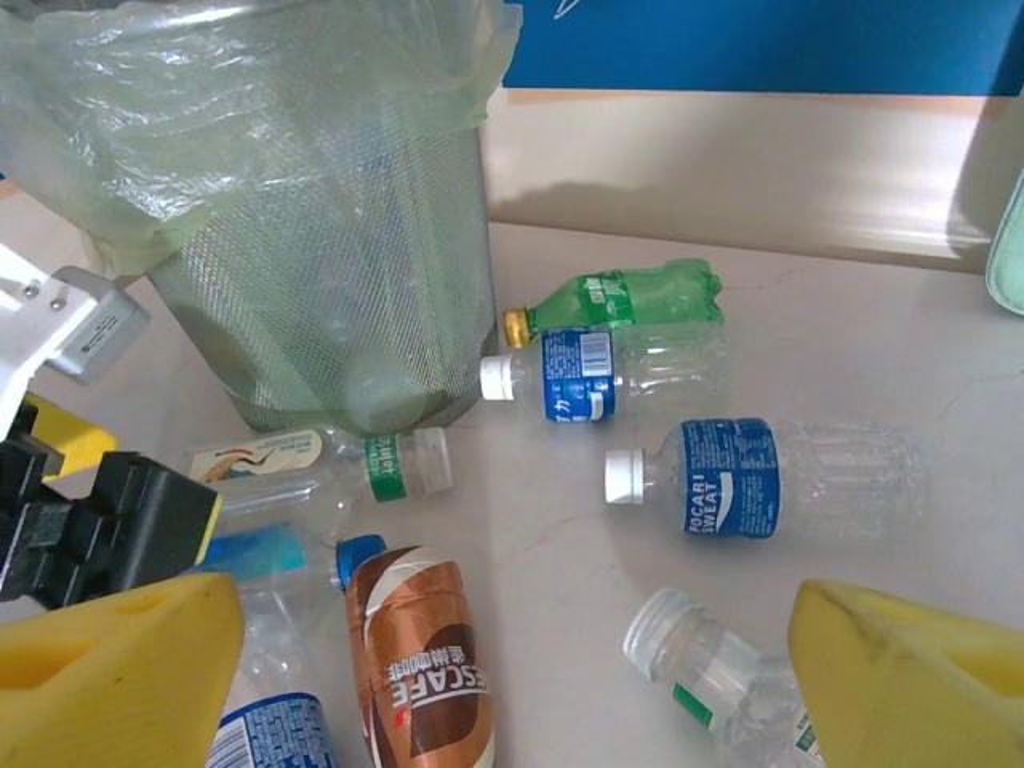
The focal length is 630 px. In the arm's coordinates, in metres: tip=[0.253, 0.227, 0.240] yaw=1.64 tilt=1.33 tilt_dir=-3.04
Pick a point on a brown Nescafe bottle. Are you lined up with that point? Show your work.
Brown Nescafe bottle: at (420, 656)
Going straight down, the gripper lands: below the image
Error right in the image ≈ -0.063 m
Error up in the image ≈ 0.077 m
Image right, in the arm's axes = (cos(yaw), sin(yaw)) = (cos(1.64), sin(1.64)) = (-0.069, 0.998)
Image up, in the arm's axes = (-sin(yaw), cos(yaw)) = (-0.998, -0.069)
Move = error right × image right + error up × image up = -0.063 × (-0.069, 0.998) + 0.077 × (-0.998, -0.069) = (-0.072, -0.068) m
Target = tip + move = (0.253, 0.227) + (-0.072, -0.068) = (0.181, 0.159) m
Distance to move = √((-0.072)² + (-0.068)²) = 0.099 m
Lined up (within 0.02 m)? 0.099 ≥ 0.02, so no
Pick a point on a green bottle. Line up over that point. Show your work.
Green bottle: at (634, 293)
Going straight down, the gripper lands: below the image
Error right in the image ≈ 0.062 m
Error up in the image ≈ 0.332 m
Image right, in the arm's axes = (cos(yaw), sin(yaw)) = (cos(1.64), sin(1.64)) = (-0.069, 0.998)
Image up, in the arm's axes = (-sin(yaw), cos(yaw)) = (-0.998, -0.069)
Move = error right × image right + error up × image up = 0.062 × (-0.069, 0.998) + 0.332 × (-0.998, -0.069) = (-0.336, 0.039) m
Target = tip + move = (0.253, 0.227) + (-0.336, 0.039) = (-0.083, 0.266) m
Distance to move = √((-0.336)² + 0.039²) = 0.338 m
Lined up already (within 0.02 m)? 0.338 ≥ 0.02, so no
